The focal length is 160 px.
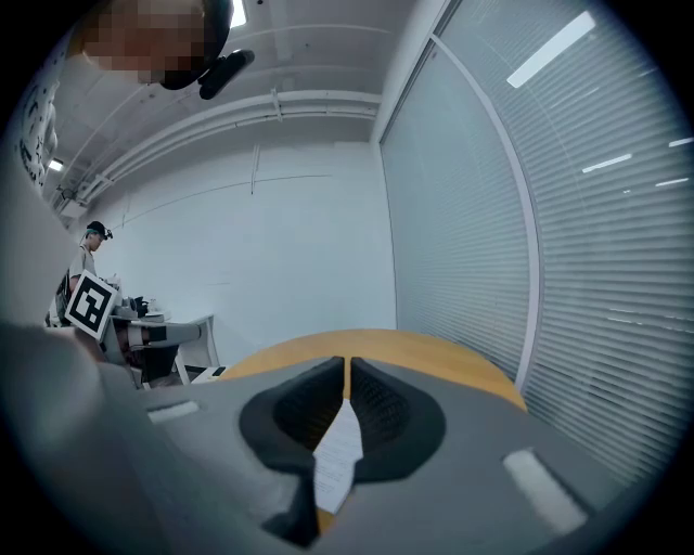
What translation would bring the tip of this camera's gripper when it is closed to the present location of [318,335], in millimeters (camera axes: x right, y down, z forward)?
(-154, 287, 797)

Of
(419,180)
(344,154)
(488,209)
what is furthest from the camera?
(344,154)

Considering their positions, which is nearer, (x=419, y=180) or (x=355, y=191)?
(x=419, y=180)

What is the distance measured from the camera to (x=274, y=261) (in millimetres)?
1597

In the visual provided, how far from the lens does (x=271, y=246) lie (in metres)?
1.60

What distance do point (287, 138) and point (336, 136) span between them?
2.069 ft

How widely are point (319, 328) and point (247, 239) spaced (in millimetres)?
1216

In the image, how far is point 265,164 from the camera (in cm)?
161.2

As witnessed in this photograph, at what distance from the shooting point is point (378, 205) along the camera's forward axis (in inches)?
65.87

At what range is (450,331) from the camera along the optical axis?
2.536 feet

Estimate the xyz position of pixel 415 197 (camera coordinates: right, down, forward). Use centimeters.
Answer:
(48.3, -54.8, 102.6)

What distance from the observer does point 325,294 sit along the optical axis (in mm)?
1630

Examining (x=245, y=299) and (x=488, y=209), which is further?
(x=245, y=299)

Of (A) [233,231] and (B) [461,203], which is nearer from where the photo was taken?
(B) [461,203]

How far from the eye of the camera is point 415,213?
104.9cm

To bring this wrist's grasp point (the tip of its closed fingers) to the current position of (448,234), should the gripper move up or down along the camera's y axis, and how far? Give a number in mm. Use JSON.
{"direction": "up", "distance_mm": 273}

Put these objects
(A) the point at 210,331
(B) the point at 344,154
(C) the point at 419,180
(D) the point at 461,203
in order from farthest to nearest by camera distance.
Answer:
(B) the point at 344,154, (A) the point at 210,331, (C) the point at 419,180, (D) the point at 461,203

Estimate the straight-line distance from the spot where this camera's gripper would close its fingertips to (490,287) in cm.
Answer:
72.5

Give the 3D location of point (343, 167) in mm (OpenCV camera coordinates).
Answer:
(-36, -1275, 1708)

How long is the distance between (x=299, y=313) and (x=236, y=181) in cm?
170.5

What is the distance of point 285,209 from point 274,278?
738mm

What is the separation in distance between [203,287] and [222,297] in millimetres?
289

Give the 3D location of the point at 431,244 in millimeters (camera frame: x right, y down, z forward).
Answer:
(515, -195, 921)

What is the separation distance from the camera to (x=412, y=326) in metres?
1.18

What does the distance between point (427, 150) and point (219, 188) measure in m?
2.16

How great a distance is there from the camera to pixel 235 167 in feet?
5.11

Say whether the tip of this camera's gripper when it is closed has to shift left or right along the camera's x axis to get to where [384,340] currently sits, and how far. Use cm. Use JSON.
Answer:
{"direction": "right", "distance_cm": 19.4}
